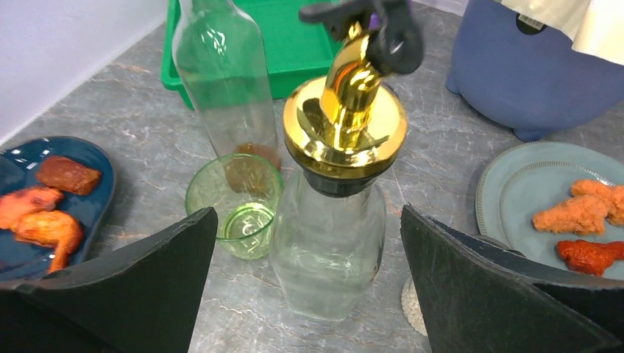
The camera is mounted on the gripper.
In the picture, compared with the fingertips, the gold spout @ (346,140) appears higher.
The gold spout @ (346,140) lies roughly 7 cm from the fingertips.
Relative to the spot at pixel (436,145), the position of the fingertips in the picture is lower.
